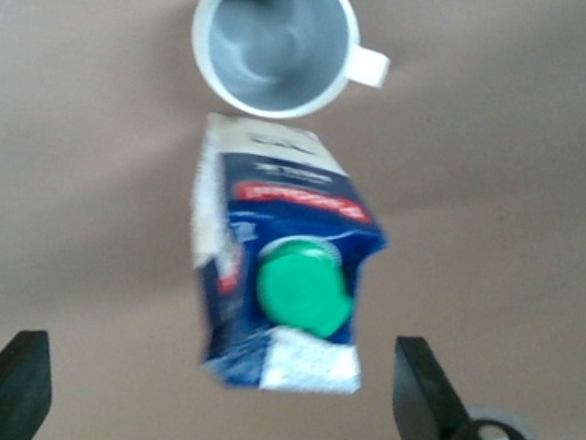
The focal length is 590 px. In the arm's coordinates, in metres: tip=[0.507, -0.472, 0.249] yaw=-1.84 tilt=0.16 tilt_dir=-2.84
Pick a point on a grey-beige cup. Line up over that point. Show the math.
Grey-beige cup: pixel (274, 38)
Going straight down, the gripper lands at: (218, 257)
Gap right in the image ≈ 0.043 m
Gap up in the image ≈ 0.080 m
Image right, in the arm's axes = (cos(yaw), sin(yaw)) = (cos(-1.84), sin(-1.84)) = (-0.266, -0.964)
Image up, in the arm's axes = (-sin(yaw), cos(yaw)) = (0.964, -0.266)
Move = gap right × image right + gap up × image up = 0.043 × (-0.266, -0.964) + 0.080 × (0.964, -0.266) = (0.066, -0.063) m
Goal = tip + move = (0.507, -0.472) + (0.066, -0.063) = (0.573, -0.535) m
Length of the move = √(0.066² + (-0.063)²) = 0.091 m
Already lined up (within 0.02 m)? 0.091 ≥ 0.02, so no
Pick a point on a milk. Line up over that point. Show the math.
Milk: pixel (287, 245)
Going straight down, the gripper lands at: (218, 257)
Gap right in the image ≈ 0.028 m
Gap up in the image ≈ 0.008 m
Image right, in the arm's axes = (cos(yaw), sin(yaw)) = (cos(-1.84), sin(-1.84)) = (-0.266, -0.964)
Image up, in the arm's axes = (-sin(yaw), cos(yaw)) = (0.964, -0.266)
Move = gap right × image right + gap up × image up = 0.028 × (-0.266, -0.964) + 0.008 × (0.964, -0.266) = (0.000, -0.029) m
Goal = tip + move = (0.507, -0.472) + (0.000, -0.029) = (0.507, -0.501) m
Length of the move = √(0.000² + (-0.029)²) = 0.029 m
Already lined up (within 0.02 m)? 0.029 ≥ 0.02, so no
